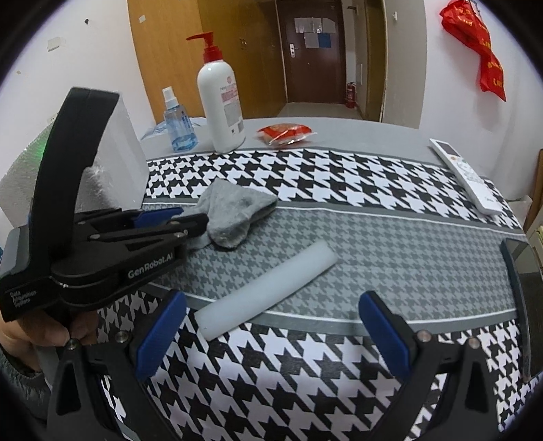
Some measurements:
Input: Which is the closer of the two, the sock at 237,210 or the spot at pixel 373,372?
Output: the spot at pixel 373,372
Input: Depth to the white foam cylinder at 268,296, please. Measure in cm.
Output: 13.0 cm
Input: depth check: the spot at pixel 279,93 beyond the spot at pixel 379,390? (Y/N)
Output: Y
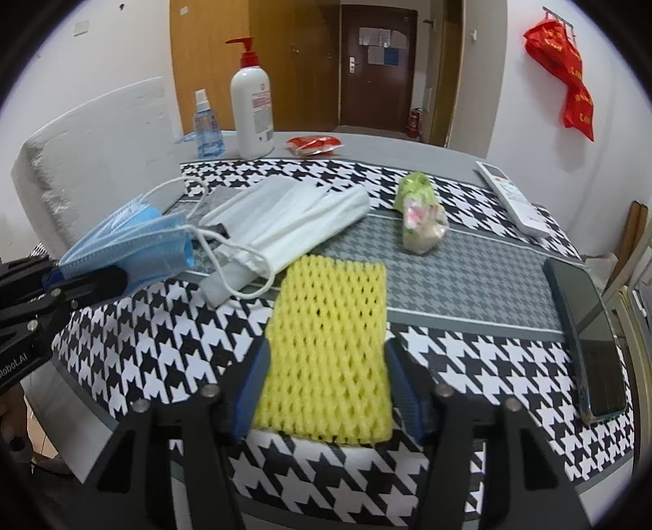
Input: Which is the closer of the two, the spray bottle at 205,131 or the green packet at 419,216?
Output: the green packet
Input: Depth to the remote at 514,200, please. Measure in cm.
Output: 23.4 cm
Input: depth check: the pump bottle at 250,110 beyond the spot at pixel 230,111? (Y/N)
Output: N
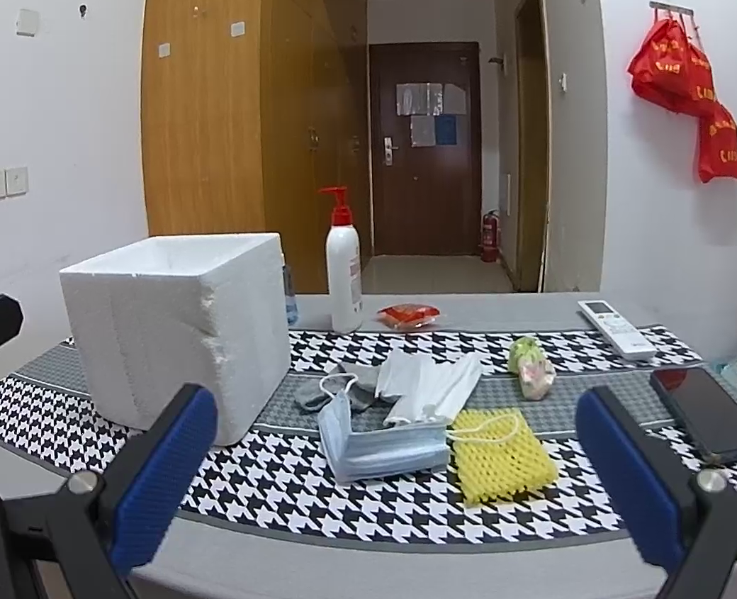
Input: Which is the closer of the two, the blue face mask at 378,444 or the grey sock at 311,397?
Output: the blue face mask
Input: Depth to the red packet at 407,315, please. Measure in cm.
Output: 60.6 cm
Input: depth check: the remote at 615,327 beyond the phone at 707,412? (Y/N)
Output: Y
